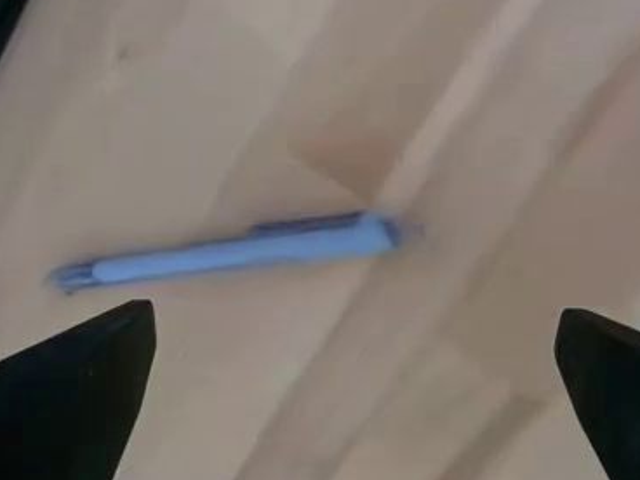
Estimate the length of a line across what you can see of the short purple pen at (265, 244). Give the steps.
Real size ≈ 13.1 cm
Edge pixels: (57, 270), (402, 228)
Apparent size = √((402 - 57)² + (270 - 228)²) = 348 px
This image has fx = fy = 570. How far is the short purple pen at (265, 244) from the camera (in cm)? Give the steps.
Distance from the camera = focal length · real size / apparent size = 570 · 13.1 / 348 = 21.5 cm
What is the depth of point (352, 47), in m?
0.192
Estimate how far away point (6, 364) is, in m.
0.077
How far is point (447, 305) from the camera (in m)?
0.198
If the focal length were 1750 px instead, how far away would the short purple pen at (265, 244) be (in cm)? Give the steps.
Distance from the camera = focal length · real size / apparent size = 1750 · 13.1 / 348 = 65.9 cm
